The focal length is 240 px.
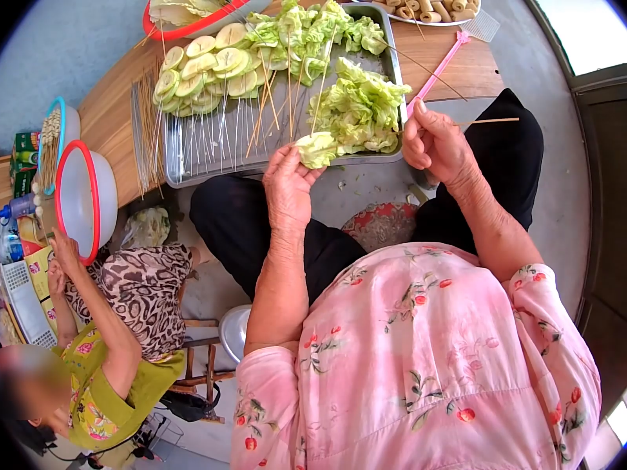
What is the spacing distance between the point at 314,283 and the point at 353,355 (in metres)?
0.17

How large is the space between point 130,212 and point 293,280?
978 mm

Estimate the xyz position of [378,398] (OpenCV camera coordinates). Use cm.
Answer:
(5.4, 13.9, 16.5)

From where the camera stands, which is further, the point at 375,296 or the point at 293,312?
the point at 293,312

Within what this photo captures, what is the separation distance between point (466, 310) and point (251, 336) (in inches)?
10.98

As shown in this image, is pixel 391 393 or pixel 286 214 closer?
pixel 391 393

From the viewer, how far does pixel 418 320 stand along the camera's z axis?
0.21 metres

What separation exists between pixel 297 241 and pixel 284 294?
76mm

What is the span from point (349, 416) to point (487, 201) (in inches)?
11.52

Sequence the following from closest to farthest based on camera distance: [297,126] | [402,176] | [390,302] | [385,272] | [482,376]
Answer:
[482,376]
[390,302]
[385,272]
[297,126]
[402,176]

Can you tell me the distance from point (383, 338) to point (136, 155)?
677 mm

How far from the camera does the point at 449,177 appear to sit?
27.5 cm

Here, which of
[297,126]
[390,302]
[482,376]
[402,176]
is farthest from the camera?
[402,176]

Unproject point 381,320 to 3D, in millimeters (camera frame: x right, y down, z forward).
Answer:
(71, 90, 235)

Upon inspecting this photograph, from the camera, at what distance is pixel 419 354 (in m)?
0.18

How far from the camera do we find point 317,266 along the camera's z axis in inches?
14.97

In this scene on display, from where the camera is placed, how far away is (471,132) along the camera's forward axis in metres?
0.33

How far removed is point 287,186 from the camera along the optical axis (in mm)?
317

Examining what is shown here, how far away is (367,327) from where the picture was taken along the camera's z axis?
233mm

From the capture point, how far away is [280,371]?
233 mm

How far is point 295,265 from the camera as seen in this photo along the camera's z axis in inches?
13.14

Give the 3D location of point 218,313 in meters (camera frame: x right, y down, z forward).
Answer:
(-0.403, 0.333, 0.925)
